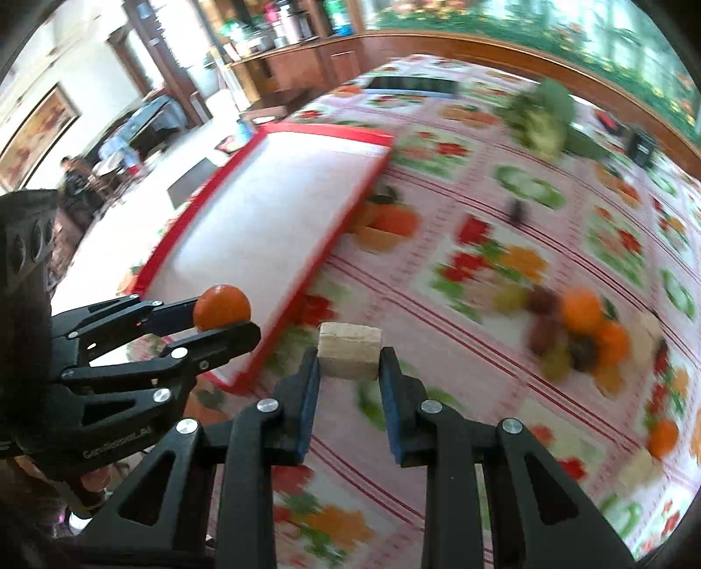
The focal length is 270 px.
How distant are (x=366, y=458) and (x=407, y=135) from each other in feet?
1.153

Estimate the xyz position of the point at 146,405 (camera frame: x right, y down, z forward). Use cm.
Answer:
(-7.1, 4.1, 6.9)

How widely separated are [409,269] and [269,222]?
153 millimetres

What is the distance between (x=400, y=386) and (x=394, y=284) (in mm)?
127

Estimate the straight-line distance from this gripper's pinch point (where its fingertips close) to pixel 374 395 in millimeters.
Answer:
61

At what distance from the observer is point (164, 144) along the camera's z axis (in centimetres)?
272.4

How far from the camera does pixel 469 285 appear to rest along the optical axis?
0.636 ft

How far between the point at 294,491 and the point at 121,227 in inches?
120.09

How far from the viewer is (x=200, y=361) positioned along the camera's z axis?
0.107 metres

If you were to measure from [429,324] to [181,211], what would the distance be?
0.359 meters

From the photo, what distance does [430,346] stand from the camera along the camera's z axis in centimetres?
18.1

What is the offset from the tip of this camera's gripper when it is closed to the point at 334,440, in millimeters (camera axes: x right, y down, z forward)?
(-10, 67, 35)

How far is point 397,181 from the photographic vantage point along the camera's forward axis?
0.867 feet

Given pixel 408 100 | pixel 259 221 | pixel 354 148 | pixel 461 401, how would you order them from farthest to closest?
pixel 408 100 → pixel 354 148 → pixel 259 221 → pixel 461 401

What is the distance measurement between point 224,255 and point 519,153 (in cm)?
36.2

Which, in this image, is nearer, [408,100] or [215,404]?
[215,404]

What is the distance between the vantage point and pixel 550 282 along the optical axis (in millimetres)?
177

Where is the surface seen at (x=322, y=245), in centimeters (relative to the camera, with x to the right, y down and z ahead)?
(-1.9, -3.3, 20.7)

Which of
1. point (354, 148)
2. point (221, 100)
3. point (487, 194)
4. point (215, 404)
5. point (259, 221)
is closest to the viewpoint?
point (215, 404)

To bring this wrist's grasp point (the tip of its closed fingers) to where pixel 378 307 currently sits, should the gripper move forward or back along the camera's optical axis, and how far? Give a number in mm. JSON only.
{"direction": "forward", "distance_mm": 75}

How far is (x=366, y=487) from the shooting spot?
0.469 ft

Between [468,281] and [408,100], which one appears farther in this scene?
[408,100]

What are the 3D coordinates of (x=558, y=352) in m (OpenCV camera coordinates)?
(0.155, 0.047, 0.149)

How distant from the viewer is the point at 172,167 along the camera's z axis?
2.243 m

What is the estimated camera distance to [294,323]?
0.700ft

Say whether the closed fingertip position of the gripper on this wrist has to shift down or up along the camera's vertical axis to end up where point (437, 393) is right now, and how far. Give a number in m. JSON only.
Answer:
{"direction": "down", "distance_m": 0.034}

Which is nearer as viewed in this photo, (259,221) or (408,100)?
(259,221)
